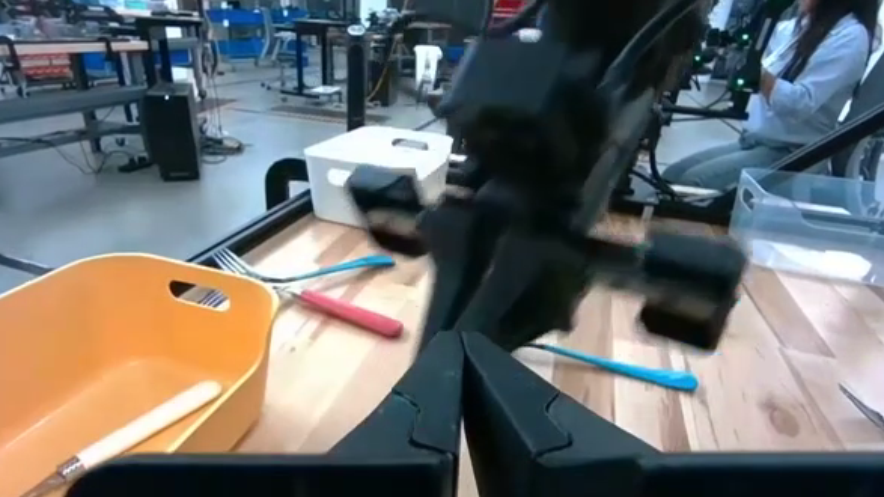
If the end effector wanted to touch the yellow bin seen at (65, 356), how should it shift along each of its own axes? left: 22.6 cm, down: 9.4 cm and forward: 16.1 cm
